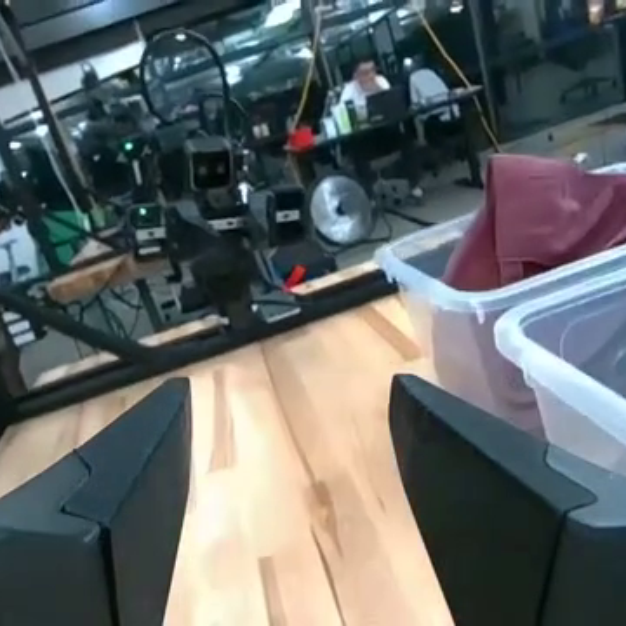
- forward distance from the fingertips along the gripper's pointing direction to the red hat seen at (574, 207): 360mm.
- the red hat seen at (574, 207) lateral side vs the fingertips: Right.
